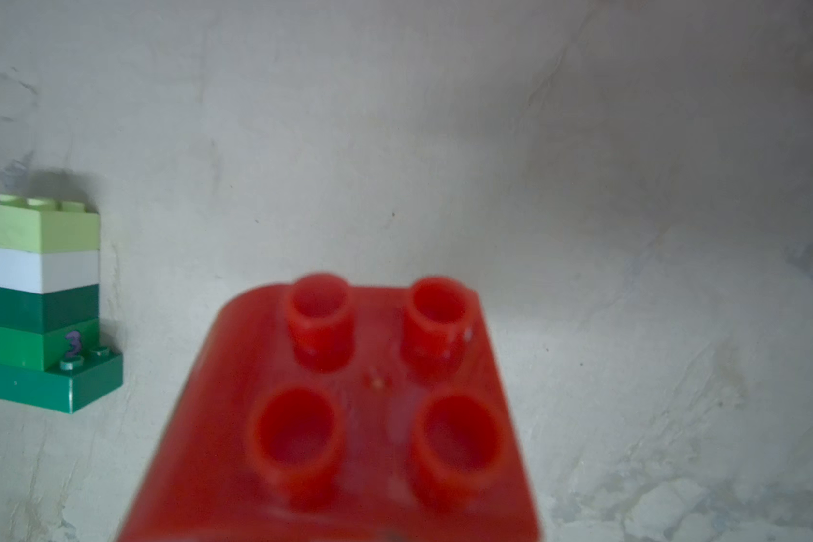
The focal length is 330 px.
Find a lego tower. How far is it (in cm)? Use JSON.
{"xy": [43, 363], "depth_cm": 16.4}
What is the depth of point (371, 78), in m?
0.16
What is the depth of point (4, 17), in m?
0.18
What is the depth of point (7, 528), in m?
0.22
